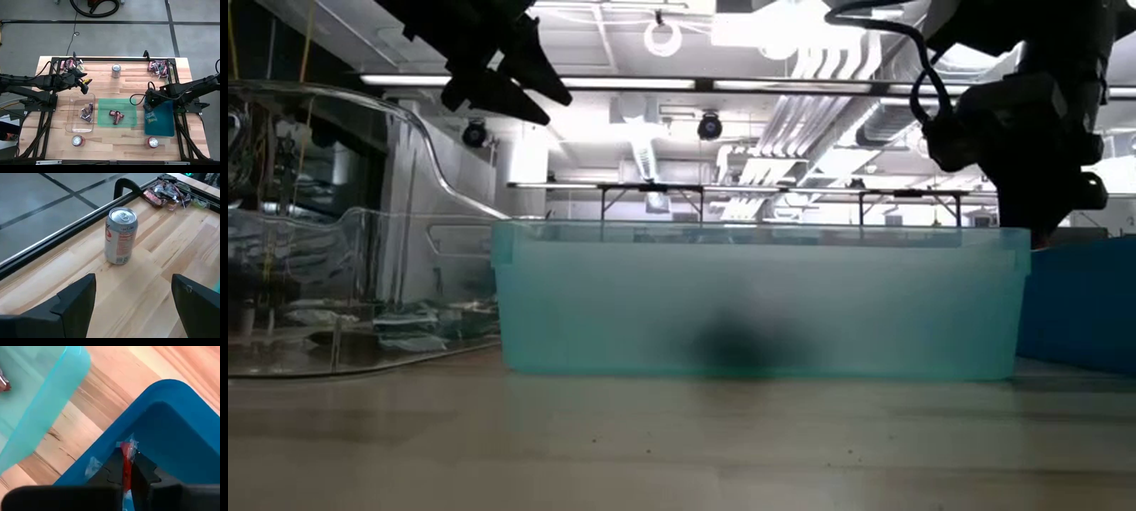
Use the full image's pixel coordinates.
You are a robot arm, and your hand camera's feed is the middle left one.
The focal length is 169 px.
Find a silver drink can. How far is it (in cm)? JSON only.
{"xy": [120, 235], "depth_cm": 32.6}
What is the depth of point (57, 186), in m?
2.292
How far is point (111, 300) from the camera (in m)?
0.343
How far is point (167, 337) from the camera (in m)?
0.305
